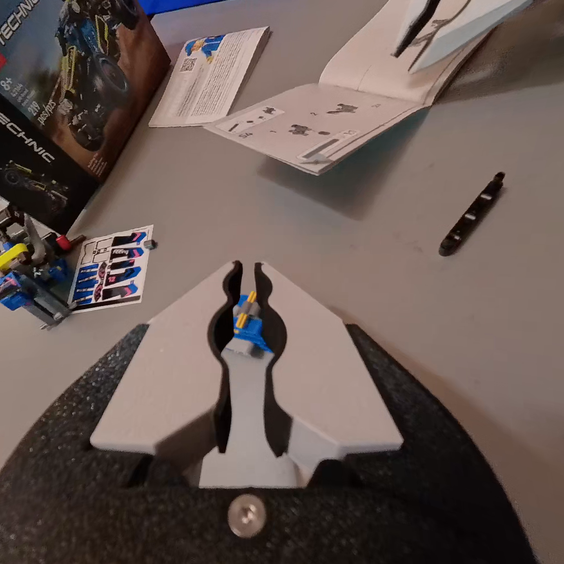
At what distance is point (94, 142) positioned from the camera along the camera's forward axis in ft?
1.034

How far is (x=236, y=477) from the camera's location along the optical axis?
0.579 ft

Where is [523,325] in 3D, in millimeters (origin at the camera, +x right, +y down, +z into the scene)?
(123, 23, 177)

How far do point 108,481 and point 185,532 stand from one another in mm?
19

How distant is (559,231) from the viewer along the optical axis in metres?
0.194

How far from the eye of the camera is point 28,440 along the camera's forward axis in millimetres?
58

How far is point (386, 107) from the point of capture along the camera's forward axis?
254 millimetres

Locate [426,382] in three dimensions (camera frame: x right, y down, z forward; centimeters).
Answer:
(7.6, 5.5, 17.6)

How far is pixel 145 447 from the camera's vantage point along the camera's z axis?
0.059 m

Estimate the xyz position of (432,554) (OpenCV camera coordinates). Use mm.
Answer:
(22, 40, 46)

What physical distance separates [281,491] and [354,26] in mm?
394

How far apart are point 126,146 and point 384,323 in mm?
338

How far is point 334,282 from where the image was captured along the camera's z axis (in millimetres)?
215

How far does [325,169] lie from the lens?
0.186 metres

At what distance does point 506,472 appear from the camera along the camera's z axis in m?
0.152
